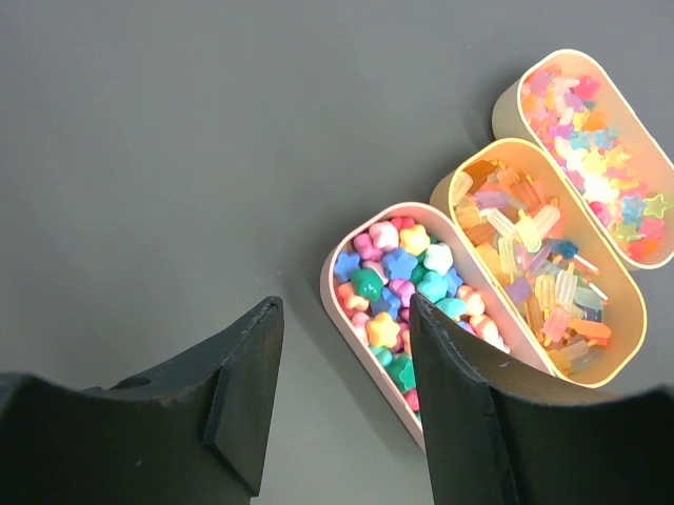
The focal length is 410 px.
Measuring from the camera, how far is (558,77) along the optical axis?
1.135 feet

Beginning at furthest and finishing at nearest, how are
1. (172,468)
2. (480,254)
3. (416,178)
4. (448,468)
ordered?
1. (416,178)
2. (480,254)
3. (448,468)
4. (172,468)

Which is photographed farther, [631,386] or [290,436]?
[631,386]

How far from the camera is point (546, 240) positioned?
0.33 meters

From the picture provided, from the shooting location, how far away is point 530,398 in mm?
58

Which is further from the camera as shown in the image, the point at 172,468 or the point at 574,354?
the point at 574,354

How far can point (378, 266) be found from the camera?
0.955 feet

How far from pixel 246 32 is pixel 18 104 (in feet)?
0.54

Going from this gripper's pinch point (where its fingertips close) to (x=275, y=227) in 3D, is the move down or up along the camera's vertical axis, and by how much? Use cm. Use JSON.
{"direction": "up", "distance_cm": 3.7}

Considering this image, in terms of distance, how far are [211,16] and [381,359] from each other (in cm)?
28.4

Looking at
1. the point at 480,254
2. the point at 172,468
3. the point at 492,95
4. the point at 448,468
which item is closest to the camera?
the point at 172,468

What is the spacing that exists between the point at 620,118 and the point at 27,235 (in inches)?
18.23

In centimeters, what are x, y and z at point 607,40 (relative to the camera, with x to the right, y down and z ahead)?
(26.7, -21.4, 41.0)

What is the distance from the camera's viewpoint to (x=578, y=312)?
331 mm

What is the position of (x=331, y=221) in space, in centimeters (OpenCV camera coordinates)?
(-0.8, -2.4, 30.7)

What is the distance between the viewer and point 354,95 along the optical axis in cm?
32.8

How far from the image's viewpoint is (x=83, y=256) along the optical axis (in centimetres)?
26.2

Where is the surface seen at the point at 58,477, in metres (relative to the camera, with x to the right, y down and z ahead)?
(-0.028, 0.022, 0.040)

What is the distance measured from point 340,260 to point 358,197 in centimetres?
5.8

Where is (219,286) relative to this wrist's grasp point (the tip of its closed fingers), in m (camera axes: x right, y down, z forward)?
(-0.084, 0.004, 0.130)

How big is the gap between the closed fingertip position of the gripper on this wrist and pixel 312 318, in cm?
14.6

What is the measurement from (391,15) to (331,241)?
207 mm

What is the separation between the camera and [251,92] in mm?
308

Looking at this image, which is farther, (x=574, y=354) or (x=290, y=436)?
(x=574, y=354)

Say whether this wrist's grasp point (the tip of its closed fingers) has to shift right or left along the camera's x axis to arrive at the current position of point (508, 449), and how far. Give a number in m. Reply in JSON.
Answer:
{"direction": "right", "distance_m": 0.022}

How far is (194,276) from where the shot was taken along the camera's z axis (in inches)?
10.90

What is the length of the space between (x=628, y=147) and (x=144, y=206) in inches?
15.84
